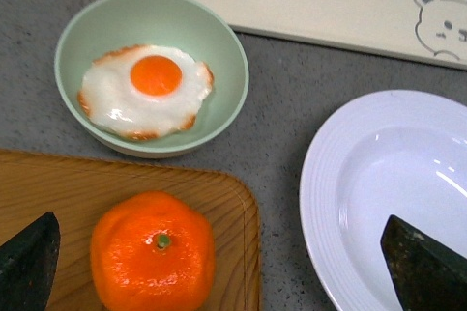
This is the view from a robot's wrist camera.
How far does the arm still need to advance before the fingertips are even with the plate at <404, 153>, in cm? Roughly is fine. 20
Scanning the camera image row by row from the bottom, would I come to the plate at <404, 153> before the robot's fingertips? no
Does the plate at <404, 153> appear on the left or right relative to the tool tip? right
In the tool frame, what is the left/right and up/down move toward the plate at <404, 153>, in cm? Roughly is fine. 18 right; 9 down
